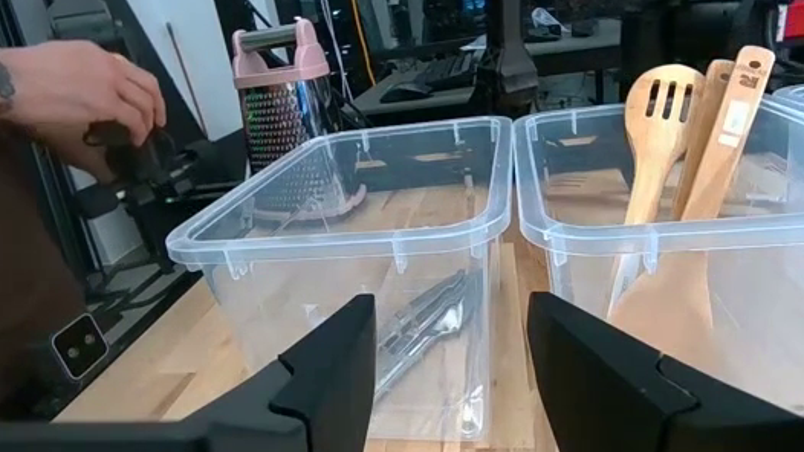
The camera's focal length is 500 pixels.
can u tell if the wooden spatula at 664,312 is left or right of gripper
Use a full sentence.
To reach the wooden spatula at 664,312, the hand has to go right.
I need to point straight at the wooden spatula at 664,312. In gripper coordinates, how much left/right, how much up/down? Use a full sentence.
To line the gripper up with the wooden spatula at 664,312 in its own frame, it should move 9.7 centimeters to the right and 5.0 centimeters down.
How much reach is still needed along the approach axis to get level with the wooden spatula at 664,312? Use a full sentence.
The gripper's remaining advance to be level with the wooden spatula at 664,312 is 8.5 centimeters.
